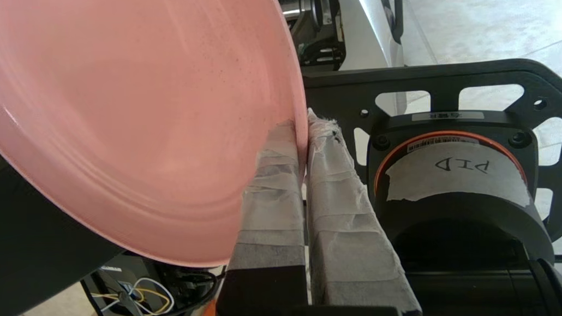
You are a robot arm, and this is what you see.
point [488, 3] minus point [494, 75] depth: 0.69 meters
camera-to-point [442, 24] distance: 0.97 meters
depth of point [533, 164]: 0.23 meters
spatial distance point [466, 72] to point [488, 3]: 0.88 meters
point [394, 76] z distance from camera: 0.24 meters
